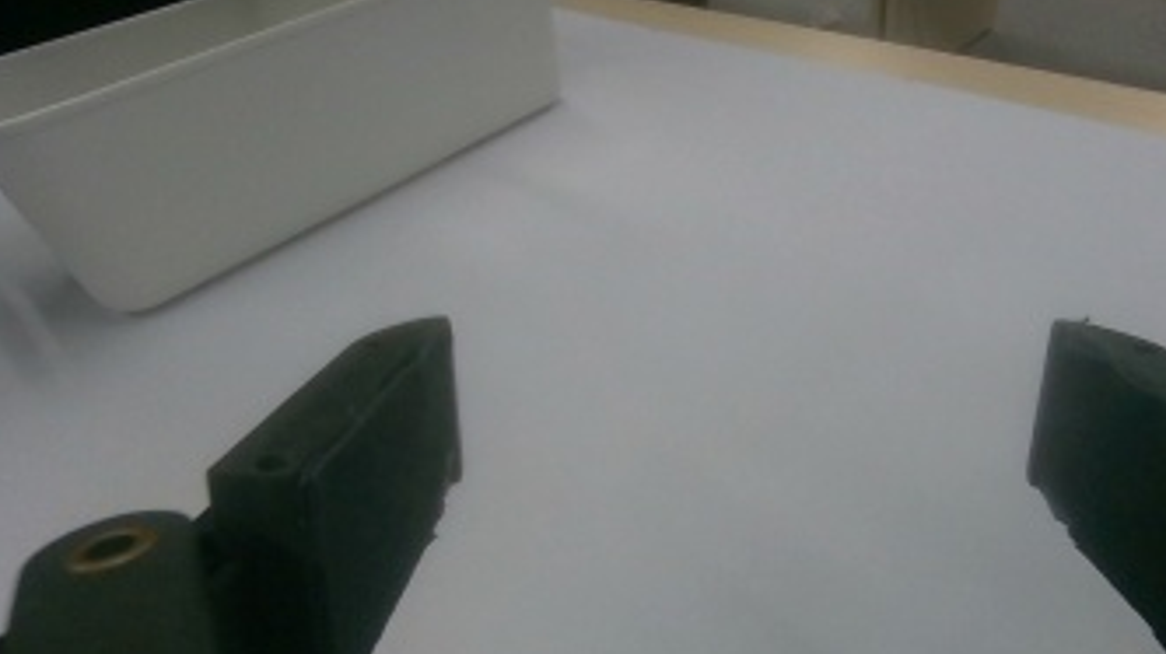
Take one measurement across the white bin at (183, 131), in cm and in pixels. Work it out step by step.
True size ≈ 25.6 cm
Edges: (12, 201), (551, 37)
Size in pixels = √((551 - 12)² + (201 - 37)²) = 563 px
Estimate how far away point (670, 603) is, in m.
0.21
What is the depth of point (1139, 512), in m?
0.08
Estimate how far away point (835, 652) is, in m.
0.19
